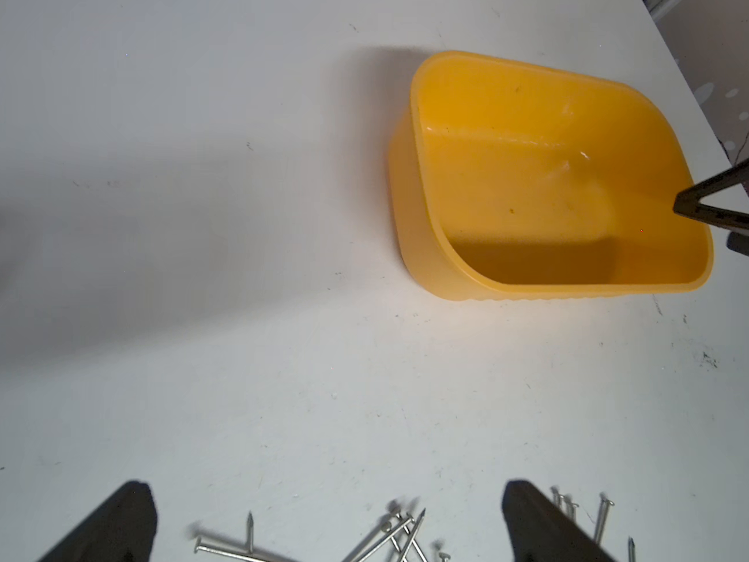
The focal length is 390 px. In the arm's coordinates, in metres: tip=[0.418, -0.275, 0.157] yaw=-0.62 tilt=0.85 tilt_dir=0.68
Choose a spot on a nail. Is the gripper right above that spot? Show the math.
Nail: at (202, 548)
Where the gripper would land: (259, 456)
Offset right in the image ≈ -0.028 m
Offset up in the image ≈ -0.041 m
Image right, in the arm's axes = (cos(yaw), sin(yaw)) = (cos(-0.62), sin(-0.62)) = (0.814, -0.581)
Image up, in the arm's axes = (-sin(yaw), cos(yaw)) = (0.581, 0.814)
Move = offset right × image right + offset up × image up = -0.028 × (0.814, -0.581) + (-0.041) × (0.581, 0.814) = (-0.047, -0.017) m
New position = tip + move = (0.418, -0.275) + (-0.047, -0.017) = (0.371, -0.292) m
Length of the move = √((-0.047)² + (-0.017)²) = 0.050 m
Lined up (within 0.02 m)? 0.050 ≥ 0.02, so no
